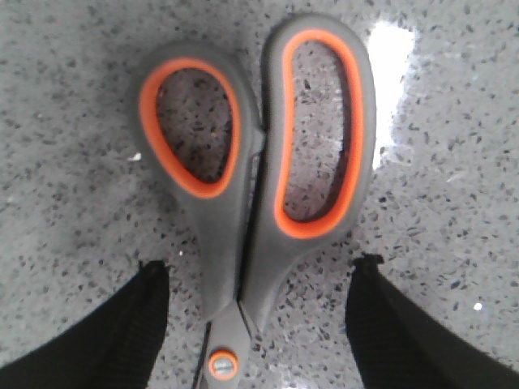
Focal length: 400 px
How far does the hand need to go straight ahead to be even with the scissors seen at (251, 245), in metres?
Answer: 0.020
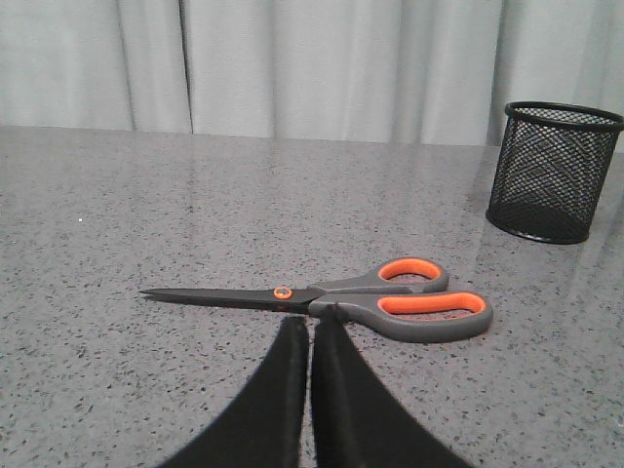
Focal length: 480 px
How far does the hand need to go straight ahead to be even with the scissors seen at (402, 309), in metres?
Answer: 0.142
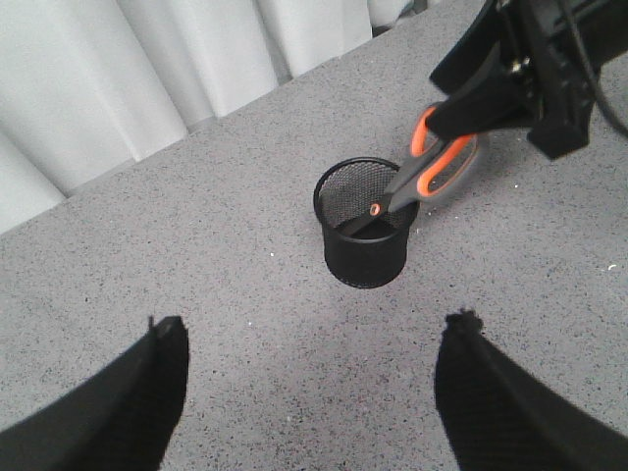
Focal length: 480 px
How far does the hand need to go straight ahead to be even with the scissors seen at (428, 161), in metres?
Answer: 0.271
